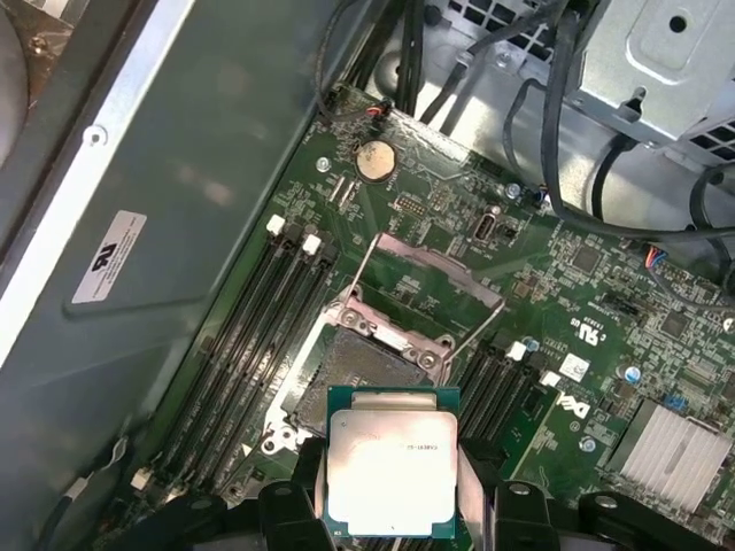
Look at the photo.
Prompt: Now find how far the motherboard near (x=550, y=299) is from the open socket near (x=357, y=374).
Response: 11.1 cm

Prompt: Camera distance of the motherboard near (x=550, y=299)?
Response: 24.3 cm

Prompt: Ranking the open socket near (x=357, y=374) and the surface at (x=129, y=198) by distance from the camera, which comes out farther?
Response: the open socket near (x=357, y=374)

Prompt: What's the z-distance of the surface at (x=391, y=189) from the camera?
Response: 24.3 cm

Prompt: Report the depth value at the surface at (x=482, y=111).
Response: 25.6 cm

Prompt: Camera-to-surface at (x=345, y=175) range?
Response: 24.3 cm

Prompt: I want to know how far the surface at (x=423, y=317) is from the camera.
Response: 24.4 cm

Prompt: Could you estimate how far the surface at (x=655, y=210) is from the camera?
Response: 25.4 cm

